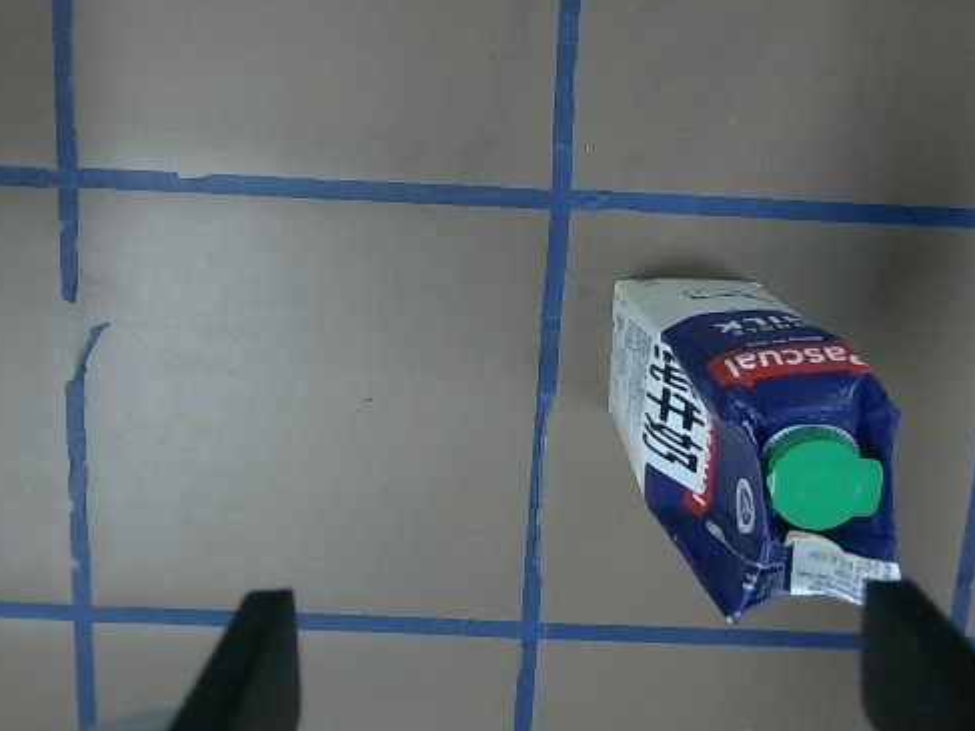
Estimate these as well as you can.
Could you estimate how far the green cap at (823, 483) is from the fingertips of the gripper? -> 16.2 centimetres in a straight line.
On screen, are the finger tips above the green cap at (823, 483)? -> No.
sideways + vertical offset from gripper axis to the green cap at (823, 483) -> The gripper should go 8.9 centimetres right and 2.5 centimetres down.
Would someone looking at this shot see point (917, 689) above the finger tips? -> No.
